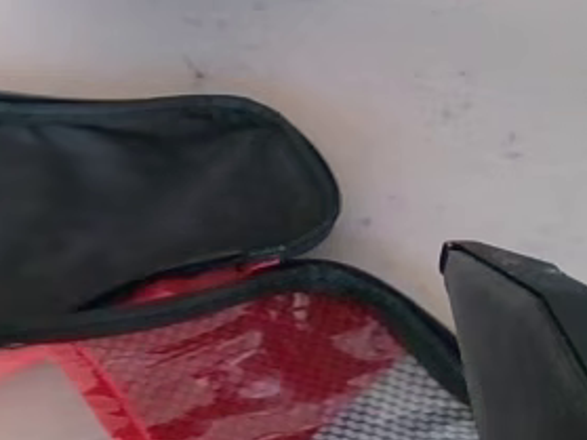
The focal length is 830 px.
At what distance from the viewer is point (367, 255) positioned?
1.066ft

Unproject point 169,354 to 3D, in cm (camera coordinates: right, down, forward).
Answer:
(-4.1, 4.4, 26.9)

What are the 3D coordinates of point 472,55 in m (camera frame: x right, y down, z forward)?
(0.088, -0.082, 0.442)

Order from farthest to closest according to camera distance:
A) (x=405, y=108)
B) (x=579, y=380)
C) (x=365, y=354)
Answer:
(x=405, y=108), (x=365, y=354), (x=579, y=380)

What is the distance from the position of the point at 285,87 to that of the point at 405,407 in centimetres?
18.7

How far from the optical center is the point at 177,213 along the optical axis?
31.8 centimetres

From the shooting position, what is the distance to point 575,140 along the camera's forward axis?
39.8 cm

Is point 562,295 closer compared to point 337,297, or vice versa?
point 562,295

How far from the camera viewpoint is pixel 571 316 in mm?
97

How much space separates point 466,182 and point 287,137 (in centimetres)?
7.7

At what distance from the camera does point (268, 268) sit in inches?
11.75

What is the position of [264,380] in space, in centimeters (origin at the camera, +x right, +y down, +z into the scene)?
(-1.0, 5.2, 26.8)

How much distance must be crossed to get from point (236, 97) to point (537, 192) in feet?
0.437

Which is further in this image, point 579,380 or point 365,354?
point 365,354

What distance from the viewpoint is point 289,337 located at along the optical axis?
282 millimetres

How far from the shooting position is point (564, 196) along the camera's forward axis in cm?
36.6

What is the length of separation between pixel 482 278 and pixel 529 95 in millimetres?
326

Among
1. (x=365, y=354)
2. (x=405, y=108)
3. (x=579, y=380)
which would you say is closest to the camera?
(x=579, y=380)

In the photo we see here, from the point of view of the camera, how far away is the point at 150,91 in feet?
1.287

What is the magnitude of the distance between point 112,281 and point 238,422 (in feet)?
0.226

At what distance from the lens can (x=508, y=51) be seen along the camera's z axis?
448 mm

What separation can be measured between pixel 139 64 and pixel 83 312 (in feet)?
0.583
